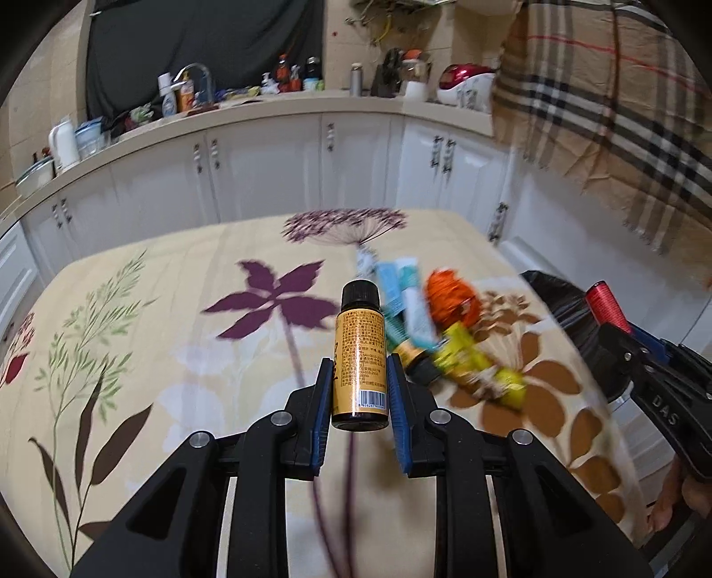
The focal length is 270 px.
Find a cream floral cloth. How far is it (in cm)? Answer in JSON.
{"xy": [201, 328], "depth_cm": 21.1}
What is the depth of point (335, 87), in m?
1.19
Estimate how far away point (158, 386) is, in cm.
16.3
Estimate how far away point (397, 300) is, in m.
0.22
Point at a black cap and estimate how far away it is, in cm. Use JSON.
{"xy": [359, 290], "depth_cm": 13.6}
